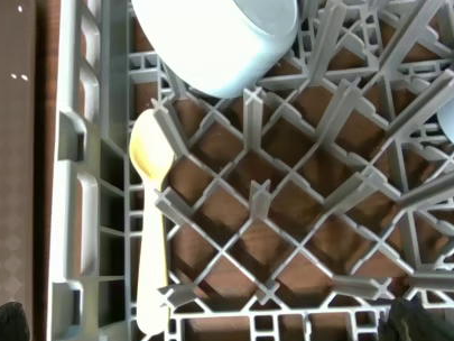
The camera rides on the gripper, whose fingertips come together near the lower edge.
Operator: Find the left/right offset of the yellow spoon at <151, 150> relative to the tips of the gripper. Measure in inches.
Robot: 1.4 in to the left.
